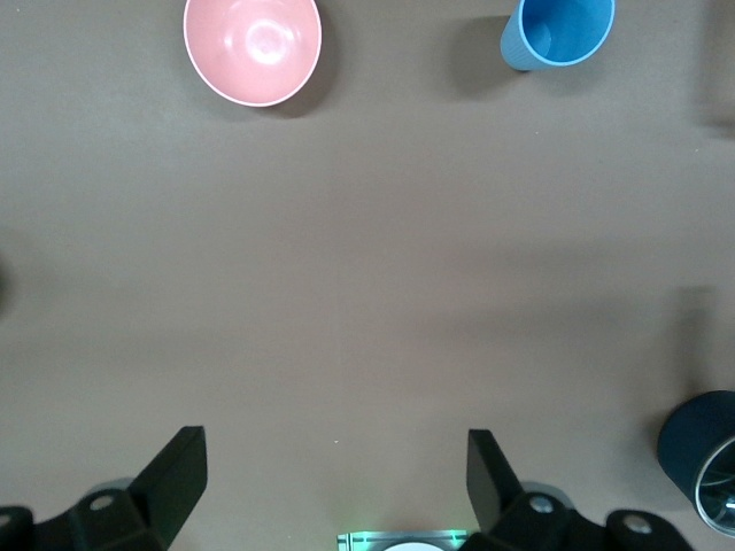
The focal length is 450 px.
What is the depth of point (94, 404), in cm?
60.7
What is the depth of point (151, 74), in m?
0.50
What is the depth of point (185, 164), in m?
0.52
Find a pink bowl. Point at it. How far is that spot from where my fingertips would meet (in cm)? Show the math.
Where the fingertips would meet: pixel (341, 439), depth: about 16.4 cm
Pink bowl: pixel (254, 48), depth: about 48.2 cm
Ahead = object depth - fingertip depth = 48.2 - 16.4 = 31.8 cm
Right of the fingertips: about -11.6 cm
Down from the fingertips: about -30.9 cm
Straight-line distance = sqrt(ahead^2 + right^2 + down^2) = sqrt(31.8^2 + (-11.6)^2 + (-30.9)^2) = 45.8 cm
